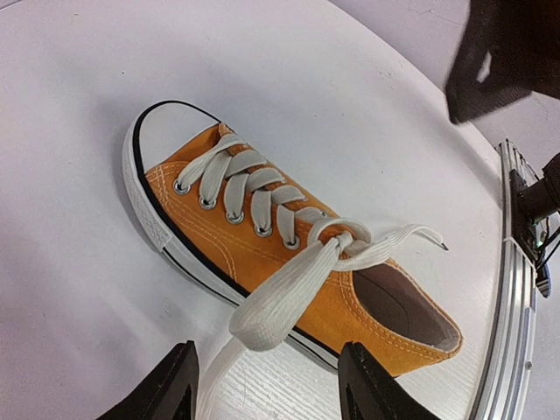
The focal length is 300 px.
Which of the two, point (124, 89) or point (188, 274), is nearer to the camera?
point (188, 274)

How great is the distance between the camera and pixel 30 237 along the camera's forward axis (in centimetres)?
14.5

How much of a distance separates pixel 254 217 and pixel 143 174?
68mm

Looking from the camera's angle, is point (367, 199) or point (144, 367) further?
point (367, 199)

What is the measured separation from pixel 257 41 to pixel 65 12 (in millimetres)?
246

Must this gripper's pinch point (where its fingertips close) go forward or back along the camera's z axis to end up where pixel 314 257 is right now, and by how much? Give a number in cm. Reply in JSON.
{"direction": "forward", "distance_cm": 3.0}

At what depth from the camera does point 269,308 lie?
94 mm

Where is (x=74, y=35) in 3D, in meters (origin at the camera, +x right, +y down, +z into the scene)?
(-0.209, -0.179, 0.233)

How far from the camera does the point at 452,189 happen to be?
341 millimetres

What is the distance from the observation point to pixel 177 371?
0.07m

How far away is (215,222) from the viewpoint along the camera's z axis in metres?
0.16

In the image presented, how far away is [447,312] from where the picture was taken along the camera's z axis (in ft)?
0.80

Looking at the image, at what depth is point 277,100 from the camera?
0.29 metres

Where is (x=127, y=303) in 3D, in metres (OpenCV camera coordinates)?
(-0.085, 0.058, 0.154)

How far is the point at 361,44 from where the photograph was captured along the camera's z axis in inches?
17.71

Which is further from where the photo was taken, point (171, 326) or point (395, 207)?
point (395, 207)

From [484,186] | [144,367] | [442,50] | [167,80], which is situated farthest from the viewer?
[442,50]

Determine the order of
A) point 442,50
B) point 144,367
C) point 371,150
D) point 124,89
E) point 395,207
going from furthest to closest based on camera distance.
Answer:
point 442,50
point 371,150
point 395,207
point 124,89
point 144,367

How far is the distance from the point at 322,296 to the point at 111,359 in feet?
0.41

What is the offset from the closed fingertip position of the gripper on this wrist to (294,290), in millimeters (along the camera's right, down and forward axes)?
(8, -21, 9)

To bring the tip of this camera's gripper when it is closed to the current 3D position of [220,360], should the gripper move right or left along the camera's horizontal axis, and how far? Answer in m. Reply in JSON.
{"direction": "left", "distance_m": 0.031}

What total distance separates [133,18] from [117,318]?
317 millimetres

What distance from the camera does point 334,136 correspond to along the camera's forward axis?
292mm

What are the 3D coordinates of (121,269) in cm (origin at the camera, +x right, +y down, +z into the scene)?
(-9.1, 3.9, 16.1)

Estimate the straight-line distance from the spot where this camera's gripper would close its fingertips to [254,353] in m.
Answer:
0.09

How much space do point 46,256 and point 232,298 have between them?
0.12 metres

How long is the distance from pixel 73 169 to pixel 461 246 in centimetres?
38.5
